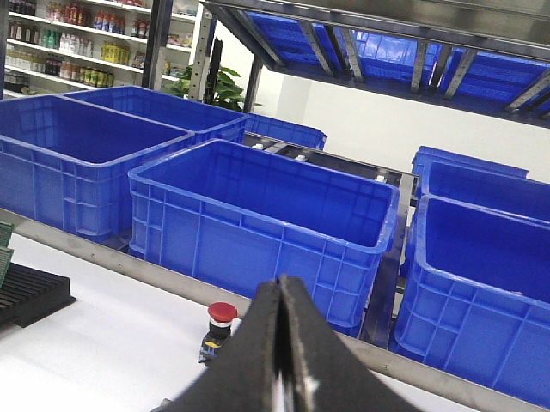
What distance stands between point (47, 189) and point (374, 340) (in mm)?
610

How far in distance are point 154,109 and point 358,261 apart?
3.232 ft

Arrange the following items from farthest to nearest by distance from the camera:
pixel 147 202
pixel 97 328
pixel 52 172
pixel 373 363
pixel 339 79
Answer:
pixel 339 79 > pixel 52 172 > pixel 147 202 > pixel 373 363 > pixel 97 328

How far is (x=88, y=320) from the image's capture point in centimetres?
59.7

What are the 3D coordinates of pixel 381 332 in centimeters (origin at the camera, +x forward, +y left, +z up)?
(65.3, -16.8, -21.0)

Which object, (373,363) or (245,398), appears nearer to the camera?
(245,398)

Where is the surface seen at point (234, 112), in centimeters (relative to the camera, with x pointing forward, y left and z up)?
(127.6, 11.5, 25.4)

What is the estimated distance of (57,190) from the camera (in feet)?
2.470

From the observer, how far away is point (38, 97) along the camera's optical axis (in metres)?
1.043

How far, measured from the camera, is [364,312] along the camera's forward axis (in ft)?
2.290

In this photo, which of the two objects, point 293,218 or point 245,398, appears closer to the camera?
point 245,398

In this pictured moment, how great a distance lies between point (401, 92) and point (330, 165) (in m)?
1.054

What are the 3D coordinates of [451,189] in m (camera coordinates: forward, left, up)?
(1.128, -0.475, 0.018)

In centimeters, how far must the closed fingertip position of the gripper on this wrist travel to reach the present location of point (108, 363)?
48.6

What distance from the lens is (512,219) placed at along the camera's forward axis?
807mm

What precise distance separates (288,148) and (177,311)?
99.7 centimetres

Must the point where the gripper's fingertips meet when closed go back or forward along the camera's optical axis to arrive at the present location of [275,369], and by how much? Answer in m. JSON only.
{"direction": "back", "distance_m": 0.035}

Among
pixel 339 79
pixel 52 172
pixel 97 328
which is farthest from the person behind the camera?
pixel 339 79

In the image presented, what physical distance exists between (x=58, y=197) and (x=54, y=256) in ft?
0.339

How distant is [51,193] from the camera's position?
29.95 inches

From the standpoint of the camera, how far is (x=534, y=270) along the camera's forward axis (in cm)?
81.6

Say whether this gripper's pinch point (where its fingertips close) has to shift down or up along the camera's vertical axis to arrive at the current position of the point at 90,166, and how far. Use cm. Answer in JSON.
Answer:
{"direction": "up", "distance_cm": 8.0}

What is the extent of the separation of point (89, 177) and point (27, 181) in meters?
0.149

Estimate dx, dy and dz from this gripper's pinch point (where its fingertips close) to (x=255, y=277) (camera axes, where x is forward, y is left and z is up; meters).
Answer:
(0.554, 0.030, -0.097)

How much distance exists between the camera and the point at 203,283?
2.283ft

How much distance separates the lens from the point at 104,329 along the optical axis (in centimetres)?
58.6
